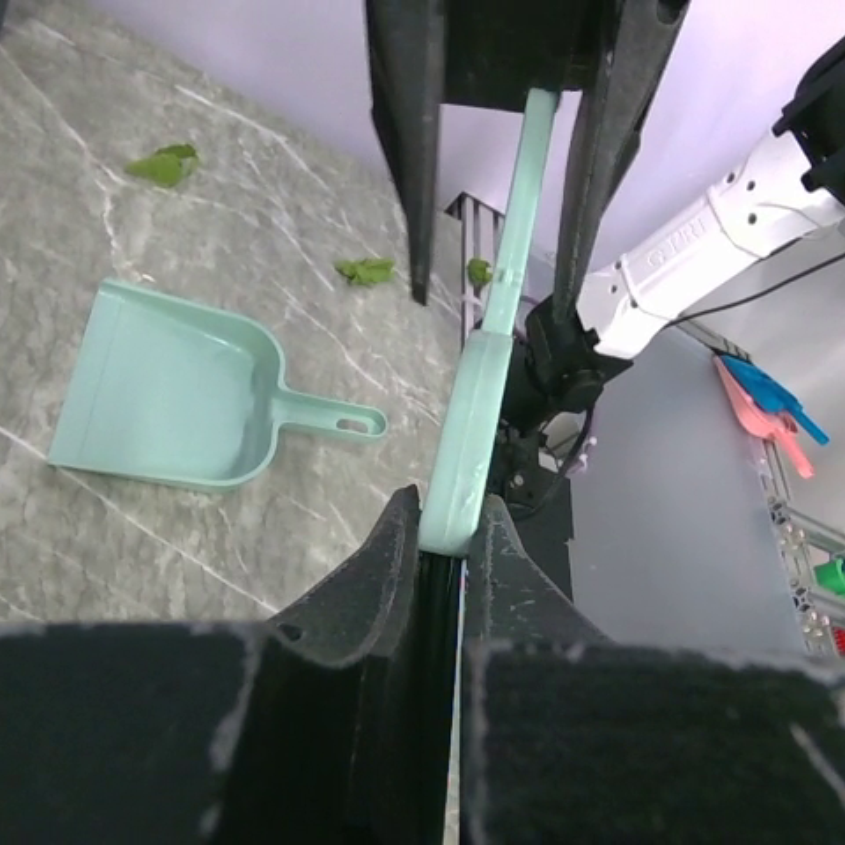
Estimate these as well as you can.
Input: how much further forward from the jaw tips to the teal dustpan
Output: 22.9 cm
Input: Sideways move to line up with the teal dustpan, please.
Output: Left: 20.5 cm
